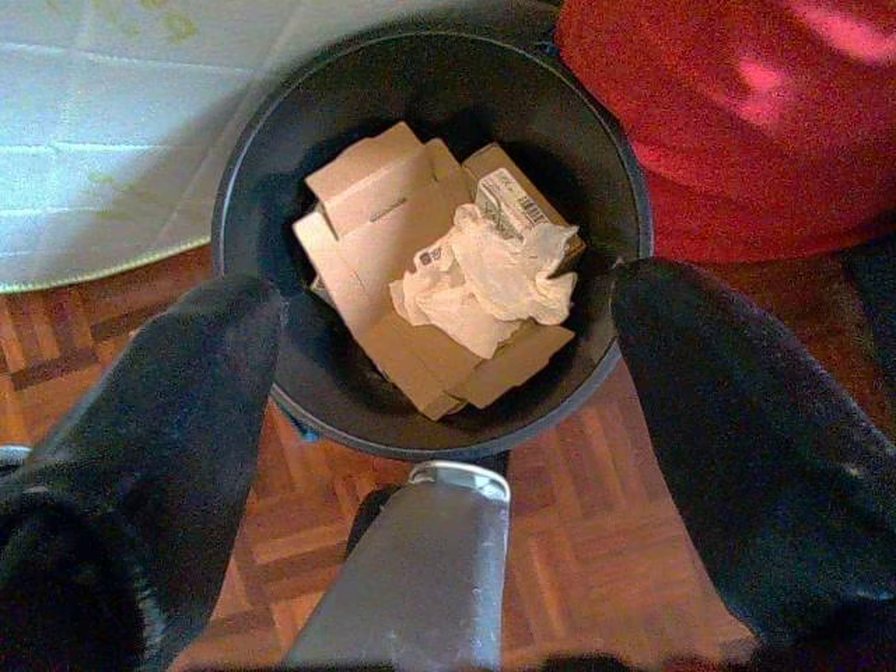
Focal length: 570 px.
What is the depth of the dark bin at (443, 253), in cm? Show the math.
Physical size ≈ 28.6 cm
Opposite edges: (347, 41), (526, 437)
Apparent size = √((526 − 347)² + (437 − 41)²) = 435 px
Distance = focal length × physical size / apparent size = 570 × 28.6 / 435 = 37.5 cm
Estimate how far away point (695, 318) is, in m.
0.08
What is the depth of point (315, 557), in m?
0.66
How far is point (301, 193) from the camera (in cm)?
44.7
